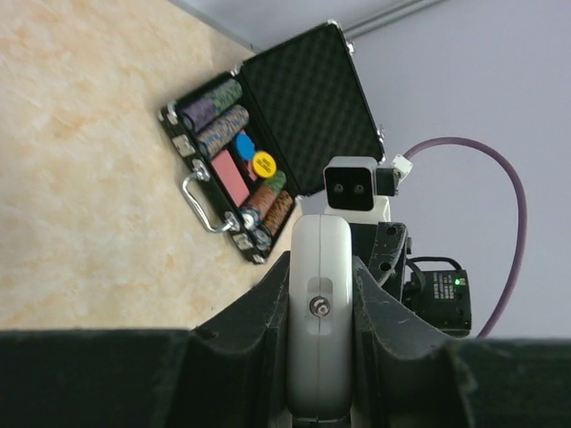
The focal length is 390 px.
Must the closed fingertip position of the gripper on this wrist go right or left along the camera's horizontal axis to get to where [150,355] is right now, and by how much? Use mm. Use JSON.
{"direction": "left", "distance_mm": 25}

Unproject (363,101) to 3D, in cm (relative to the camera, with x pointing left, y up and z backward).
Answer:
(-15.5, 22.3, -75.1)

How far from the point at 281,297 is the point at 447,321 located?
27.0cm

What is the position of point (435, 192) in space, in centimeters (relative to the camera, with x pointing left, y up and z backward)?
(-33.9, 4.9, -84.0)

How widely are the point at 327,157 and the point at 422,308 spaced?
519 mm

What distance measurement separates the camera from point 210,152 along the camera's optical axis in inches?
23.50

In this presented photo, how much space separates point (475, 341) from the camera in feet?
0.116

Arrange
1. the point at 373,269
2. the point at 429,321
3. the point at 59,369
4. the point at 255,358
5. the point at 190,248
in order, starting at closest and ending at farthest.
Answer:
1. the point at 59,369
2. the point at 255,358
3. the point at 373,269
4. the point at 429,321
5. the point at 190,248

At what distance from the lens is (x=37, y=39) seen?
0.450 meters

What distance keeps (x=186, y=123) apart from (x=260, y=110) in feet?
0.726

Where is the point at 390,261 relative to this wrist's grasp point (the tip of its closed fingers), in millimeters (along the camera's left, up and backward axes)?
(-61, -15, -121)

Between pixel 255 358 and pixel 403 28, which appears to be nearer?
pixel 255 358

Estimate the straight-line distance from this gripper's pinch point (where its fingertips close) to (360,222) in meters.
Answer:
0.177

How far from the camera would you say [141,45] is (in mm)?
584

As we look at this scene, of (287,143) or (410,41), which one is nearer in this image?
(287,143)

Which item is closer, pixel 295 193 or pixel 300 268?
pixel 300 268

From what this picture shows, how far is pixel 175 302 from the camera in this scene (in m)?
0.538

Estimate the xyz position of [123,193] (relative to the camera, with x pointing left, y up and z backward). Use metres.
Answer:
(0.203, 0.027, -0.504)

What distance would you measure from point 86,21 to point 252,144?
1.058 feet

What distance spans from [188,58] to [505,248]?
2.374 feet

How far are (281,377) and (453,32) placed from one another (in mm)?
920

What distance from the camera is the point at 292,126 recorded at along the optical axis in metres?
0.779

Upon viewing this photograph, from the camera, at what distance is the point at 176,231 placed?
56.5cm

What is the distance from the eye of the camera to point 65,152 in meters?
0.450

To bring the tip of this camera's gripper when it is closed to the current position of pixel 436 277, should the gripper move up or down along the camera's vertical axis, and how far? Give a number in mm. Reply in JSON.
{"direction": "down", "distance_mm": 39}

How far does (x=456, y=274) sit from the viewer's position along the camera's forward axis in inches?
13.51

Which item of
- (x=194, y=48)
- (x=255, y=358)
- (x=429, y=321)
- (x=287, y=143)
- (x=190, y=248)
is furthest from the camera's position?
(x=287, y=143)
